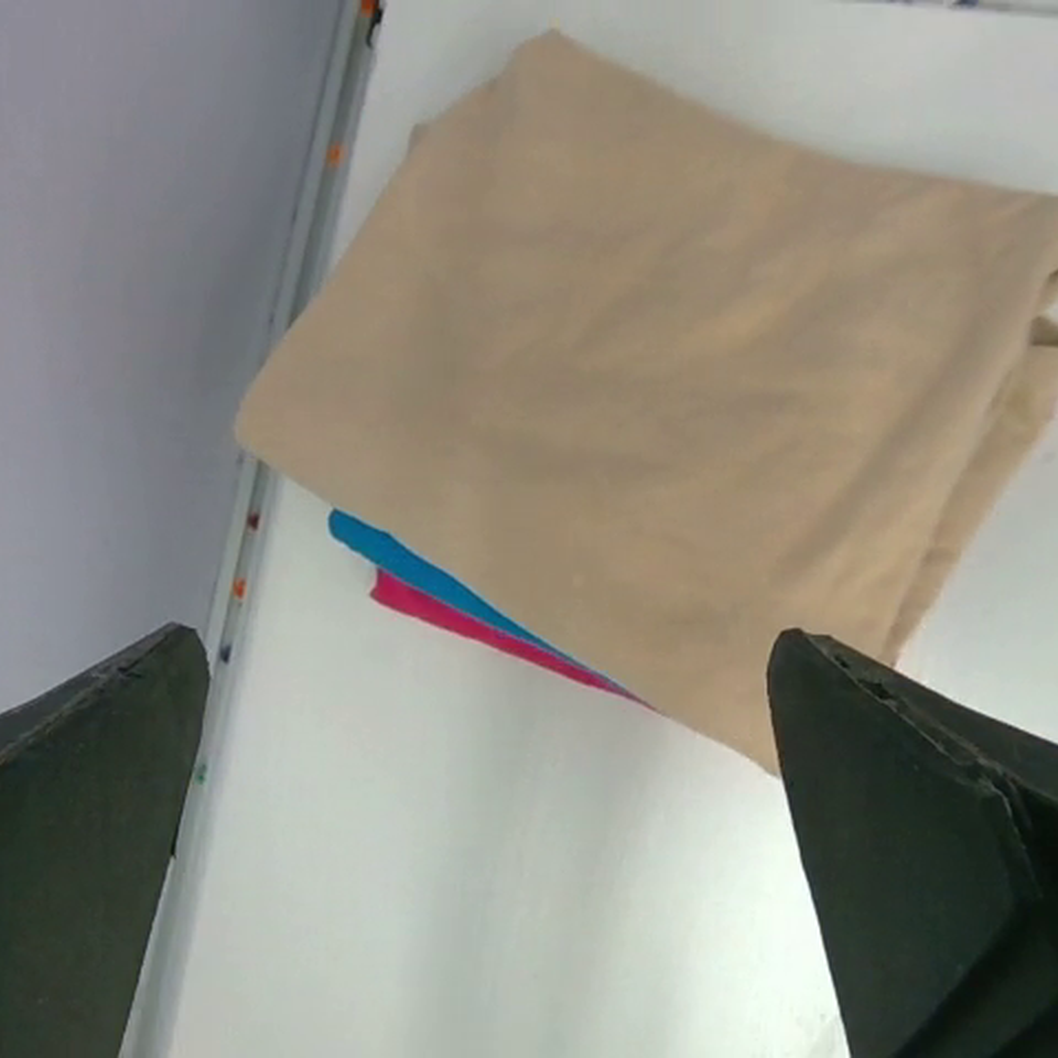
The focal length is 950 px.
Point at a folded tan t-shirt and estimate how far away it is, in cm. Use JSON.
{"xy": [666, 419], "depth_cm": 37.1}
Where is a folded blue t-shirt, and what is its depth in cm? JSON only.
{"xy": [435, 578], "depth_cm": 40.5}
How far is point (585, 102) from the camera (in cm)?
41.8
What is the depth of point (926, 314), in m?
0.347
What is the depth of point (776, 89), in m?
0.421
